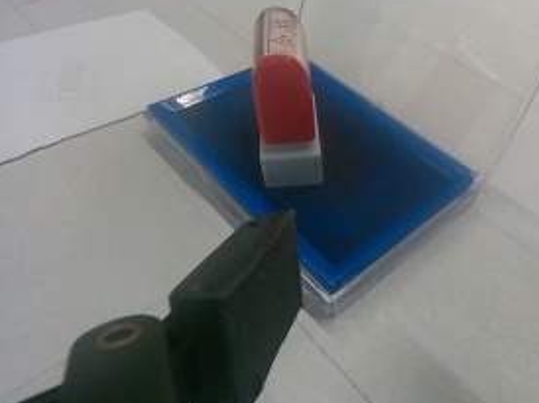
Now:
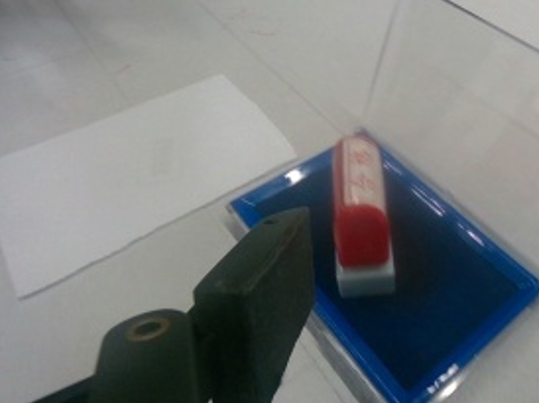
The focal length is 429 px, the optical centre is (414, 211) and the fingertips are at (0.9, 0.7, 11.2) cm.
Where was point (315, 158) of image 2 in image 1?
[242, 72]
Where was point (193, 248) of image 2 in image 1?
[106, 157]
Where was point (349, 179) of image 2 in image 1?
[268, 38]
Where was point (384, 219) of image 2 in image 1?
[308, 83]
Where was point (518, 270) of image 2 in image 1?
[448, 162]
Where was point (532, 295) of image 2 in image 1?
[462, 185]
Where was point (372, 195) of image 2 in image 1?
[293, 51]
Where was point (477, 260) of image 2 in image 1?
[406, 154]
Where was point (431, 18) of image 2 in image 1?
out of view
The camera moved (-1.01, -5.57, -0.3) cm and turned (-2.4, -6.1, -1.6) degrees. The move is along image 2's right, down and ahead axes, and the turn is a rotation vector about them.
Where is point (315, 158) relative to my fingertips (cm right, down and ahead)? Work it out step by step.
Same point in image 1: (242, 72)
Lens distortion: small
With the camera's turn undone = (242, 72) rotated by (2.4, 6.1, 1.6) degrees = (295, 53)
Parallax in y = 53 - 158 = -105 px
Pixels from centre = 53 - 211 = -158 px
Depth = (focal length * move down - pixels from centre * move ahead) / parallax = (429 * (-5.57) - (-158) * (-0.3)) / (-105) = (-2389.53 - 47.4) / (-105) = -2436.93 / (-105) = 23.2 cm
Right of the camera = (x - centre x) * depth / focal length = (315 - 414) * 23.2 / 429 = -5.4 cm
Down from the camera = (y - centre y) * depth / focal length = (158 - 211) * 23.2 / 429 = -2.9 cm
Offset = (right, down, depth) - fingertips = (-5.4, -2.9, 23.2) - (0.9, 0.7, 11.2) = (-6.3, -3.6, 12.0) cm
Between the fingers? no
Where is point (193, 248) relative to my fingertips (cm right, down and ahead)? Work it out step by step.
Same point in image 1: (106, 157)
Lens distortion: small
With the camera's turn undone = (106, 157) rotated by (2.4, 6.1, 1.6) degrees = (171, 135)
Parallax in y = 135 - 248 = -113 px
Pixels from centre = 135 - 211 = -76 px
Depth = (focal length * move down - pixels from centre * move ahead) / parallax = (429 * (-5.57) - (-76) * (-0.3)) / (-113) = (-2389.53 - 22.8) / (-113) = -2412.33 / (-113) = 21.3 cm
Right of the camera = (x - centre x) * depth / focal length = (193 - 414) * 21.3 / 429 = -11.0 cm
Down from the camera = (y - centre y) * depth / focal length = (248 - 211) * 21.3 / 429 = 1.8 cm
Offset = (right, down, depth) - fingertips = (-11.0, 1.8, 21.3) - (0.9, 0.7, 11.2) = (-11.9, 1.1, 10.1) cm
Between the fingers? no
